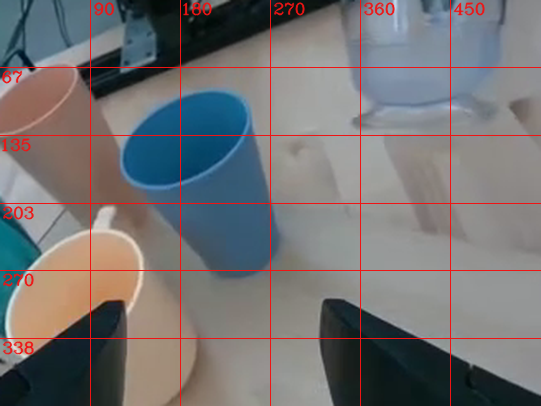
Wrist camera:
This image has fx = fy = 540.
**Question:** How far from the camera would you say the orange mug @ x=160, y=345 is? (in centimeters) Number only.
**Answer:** 28

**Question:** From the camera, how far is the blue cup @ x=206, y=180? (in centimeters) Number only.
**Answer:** 28

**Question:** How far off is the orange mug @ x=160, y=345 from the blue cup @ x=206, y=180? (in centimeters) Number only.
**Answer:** 9

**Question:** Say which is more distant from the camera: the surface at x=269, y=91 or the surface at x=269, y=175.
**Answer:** surface at x=269, y=91

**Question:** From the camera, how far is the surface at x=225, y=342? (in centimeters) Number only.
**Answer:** 32

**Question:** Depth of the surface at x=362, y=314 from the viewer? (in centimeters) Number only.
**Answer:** 10

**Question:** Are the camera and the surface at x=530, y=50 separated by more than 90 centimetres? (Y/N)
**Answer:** N

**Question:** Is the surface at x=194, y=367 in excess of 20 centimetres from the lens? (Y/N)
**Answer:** Y

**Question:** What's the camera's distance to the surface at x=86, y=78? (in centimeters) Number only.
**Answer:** 71

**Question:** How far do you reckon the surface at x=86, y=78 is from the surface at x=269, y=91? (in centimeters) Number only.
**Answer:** 29

